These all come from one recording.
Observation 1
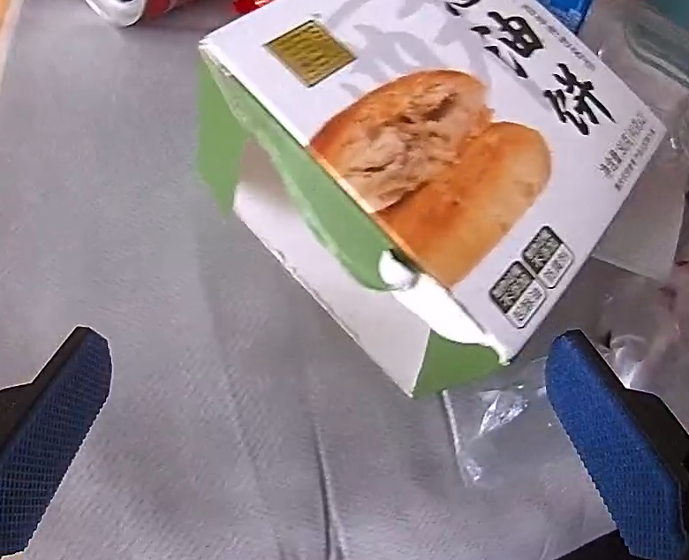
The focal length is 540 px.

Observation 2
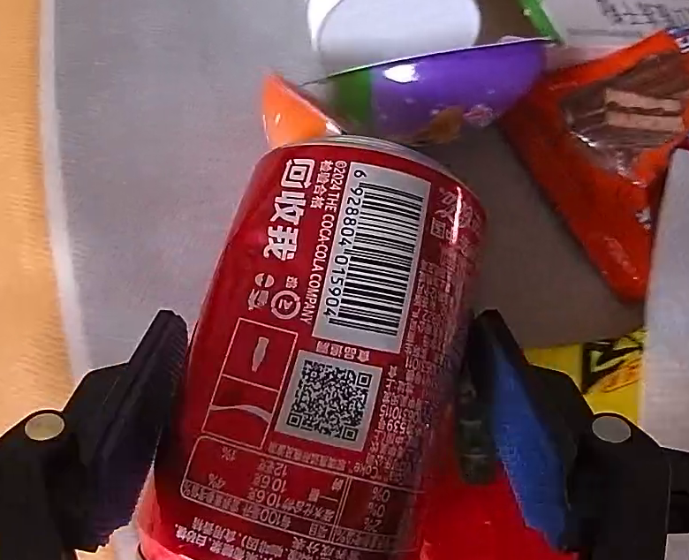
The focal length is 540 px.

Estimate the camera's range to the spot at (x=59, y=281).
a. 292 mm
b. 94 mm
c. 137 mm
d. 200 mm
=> c
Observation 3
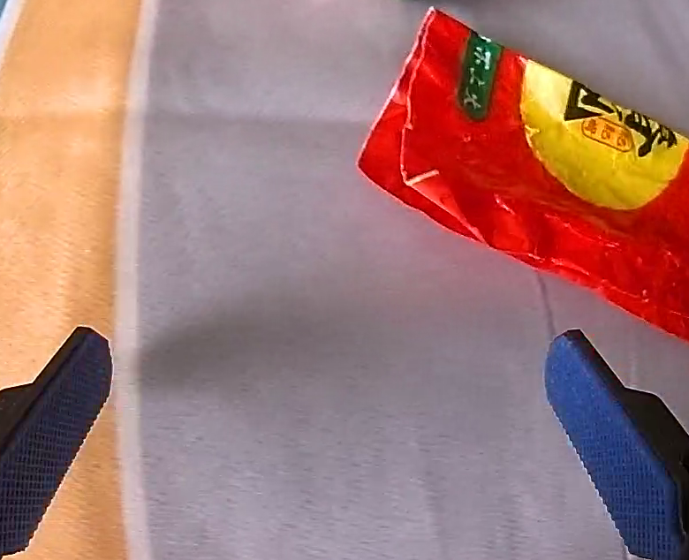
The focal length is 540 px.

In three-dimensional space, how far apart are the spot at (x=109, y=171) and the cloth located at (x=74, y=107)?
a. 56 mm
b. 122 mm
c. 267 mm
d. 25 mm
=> d
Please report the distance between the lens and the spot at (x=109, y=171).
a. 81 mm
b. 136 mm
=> b
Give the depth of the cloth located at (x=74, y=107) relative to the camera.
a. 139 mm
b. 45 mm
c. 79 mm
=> a
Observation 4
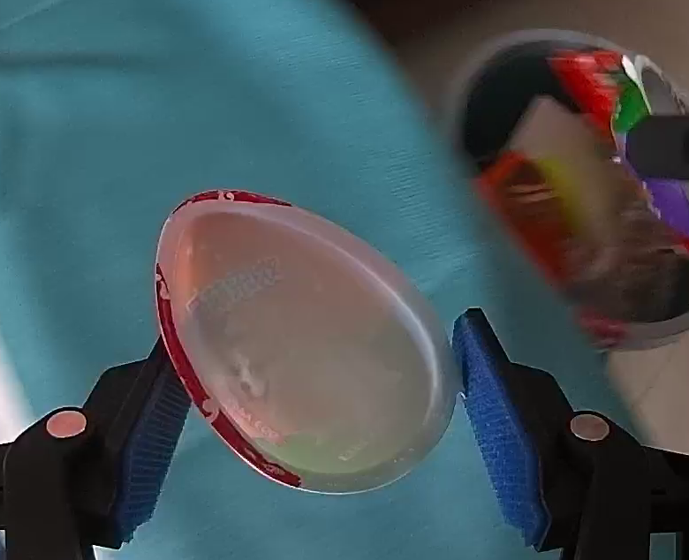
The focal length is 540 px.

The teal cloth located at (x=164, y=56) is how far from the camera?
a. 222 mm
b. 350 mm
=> a
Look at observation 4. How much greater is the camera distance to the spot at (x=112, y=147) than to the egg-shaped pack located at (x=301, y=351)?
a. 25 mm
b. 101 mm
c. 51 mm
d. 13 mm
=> b
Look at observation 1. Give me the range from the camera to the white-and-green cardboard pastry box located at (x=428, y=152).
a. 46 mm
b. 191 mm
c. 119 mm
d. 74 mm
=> c
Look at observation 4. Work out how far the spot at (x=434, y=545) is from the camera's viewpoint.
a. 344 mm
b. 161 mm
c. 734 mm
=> b
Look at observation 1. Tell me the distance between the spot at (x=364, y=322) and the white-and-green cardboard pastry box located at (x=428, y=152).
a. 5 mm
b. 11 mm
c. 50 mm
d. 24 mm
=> c
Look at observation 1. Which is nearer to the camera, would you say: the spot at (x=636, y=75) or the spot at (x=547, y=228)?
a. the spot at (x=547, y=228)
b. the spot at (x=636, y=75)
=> a
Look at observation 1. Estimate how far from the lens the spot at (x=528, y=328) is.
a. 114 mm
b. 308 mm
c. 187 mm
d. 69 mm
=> a
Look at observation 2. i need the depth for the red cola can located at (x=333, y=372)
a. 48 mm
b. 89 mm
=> b
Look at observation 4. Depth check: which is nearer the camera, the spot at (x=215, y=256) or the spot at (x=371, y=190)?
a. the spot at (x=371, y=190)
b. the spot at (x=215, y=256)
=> b
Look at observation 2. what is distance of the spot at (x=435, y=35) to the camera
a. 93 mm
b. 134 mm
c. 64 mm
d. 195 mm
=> b
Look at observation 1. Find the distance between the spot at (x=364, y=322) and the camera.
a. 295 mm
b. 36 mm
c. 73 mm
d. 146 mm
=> d
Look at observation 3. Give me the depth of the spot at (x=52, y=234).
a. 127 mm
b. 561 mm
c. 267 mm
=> a
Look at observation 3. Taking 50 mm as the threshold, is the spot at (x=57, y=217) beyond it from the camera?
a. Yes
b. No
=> a
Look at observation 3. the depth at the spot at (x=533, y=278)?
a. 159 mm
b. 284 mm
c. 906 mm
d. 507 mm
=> a
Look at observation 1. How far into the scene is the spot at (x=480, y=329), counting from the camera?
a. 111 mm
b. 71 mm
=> a
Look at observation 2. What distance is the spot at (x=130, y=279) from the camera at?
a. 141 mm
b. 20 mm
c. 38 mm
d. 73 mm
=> a
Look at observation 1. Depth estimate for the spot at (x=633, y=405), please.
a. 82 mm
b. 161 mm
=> a
